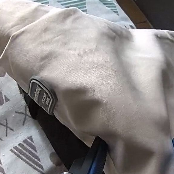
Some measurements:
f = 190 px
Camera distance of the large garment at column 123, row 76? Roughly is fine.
4 in.
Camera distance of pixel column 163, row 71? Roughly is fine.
6 in.
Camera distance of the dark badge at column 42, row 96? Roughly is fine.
4 in.
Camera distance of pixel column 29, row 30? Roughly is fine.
4 in.
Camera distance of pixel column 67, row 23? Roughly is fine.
5 in.
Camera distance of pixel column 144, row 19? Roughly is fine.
43 in.
